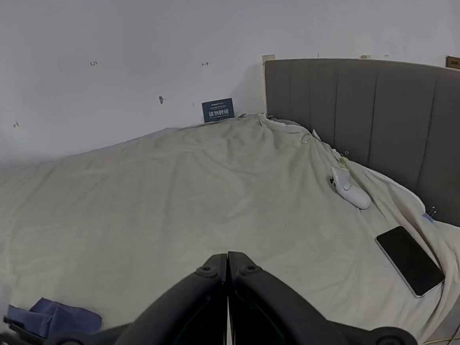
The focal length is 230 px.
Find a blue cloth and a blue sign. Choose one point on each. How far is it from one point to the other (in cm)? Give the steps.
Blue cloth: pixel (62, 316), depth ~ 24.6 cm
Blue sign: pixel (216, 111), depth ~ 127.6 cm
Difference across the image ~ 57.0 cm
Depth difference = 127.6 - 24.6 = 103.0 cm
Straight-line distance = sqrt(difference across the image**2 + depth difference**2) = sqrt(57.0**2 + 103.0**2) = 117.7 cm
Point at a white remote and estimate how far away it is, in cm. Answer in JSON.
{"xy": [346, 189], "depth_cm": 46.6}
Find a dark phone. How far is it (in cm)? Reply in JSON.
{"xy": [412, 263], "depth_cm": 27.8}
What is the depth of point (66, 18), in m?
0.858
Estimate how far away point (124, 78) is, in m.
1.081
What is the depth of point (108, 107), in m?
1.108
